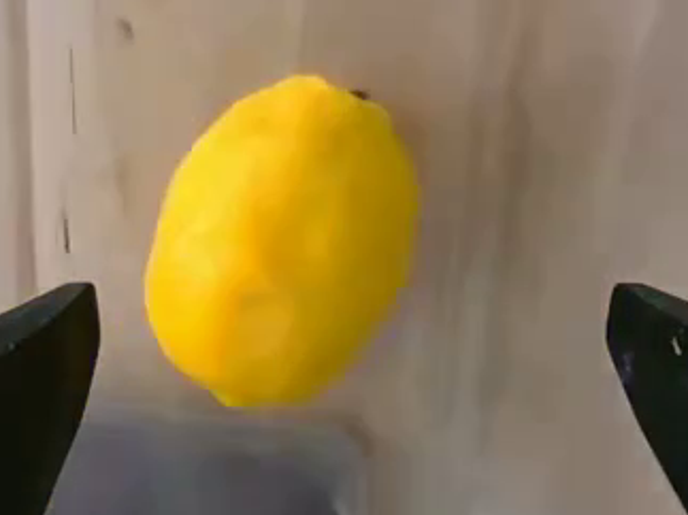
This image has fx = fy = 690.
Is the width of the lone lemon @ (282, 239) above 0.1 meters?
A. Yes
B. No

B

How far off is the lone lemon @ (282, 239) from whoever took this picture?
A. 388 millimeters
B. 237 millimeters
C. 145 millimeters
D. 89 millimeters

C

